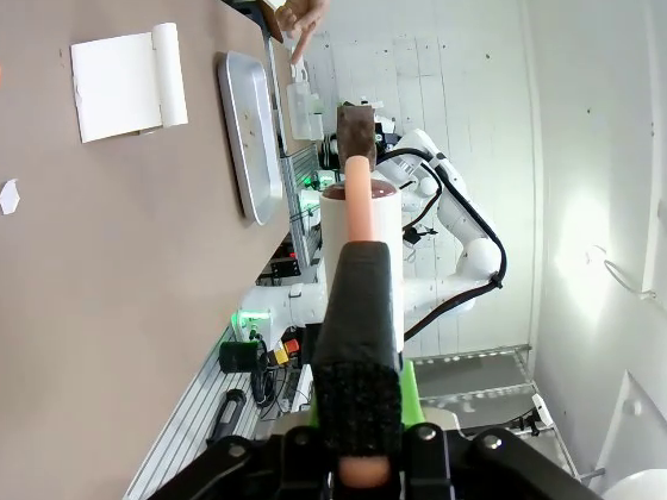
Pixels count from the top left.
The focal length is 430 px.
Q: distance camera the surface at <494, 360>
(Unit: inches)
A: 164.3 inches
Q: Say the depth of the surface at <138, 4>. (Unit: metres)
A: 0.465 metres
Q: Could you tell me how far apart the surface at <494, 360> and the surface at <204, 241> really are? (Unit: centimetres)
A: 414.9 centimetres
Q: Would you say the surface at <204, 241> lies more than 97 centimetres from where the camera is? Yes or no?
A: no
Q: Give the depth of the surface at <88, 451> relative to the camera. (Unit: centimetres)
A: 32.3 centimetres
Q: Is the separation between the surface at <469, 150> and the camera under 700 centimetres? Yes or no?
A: yes
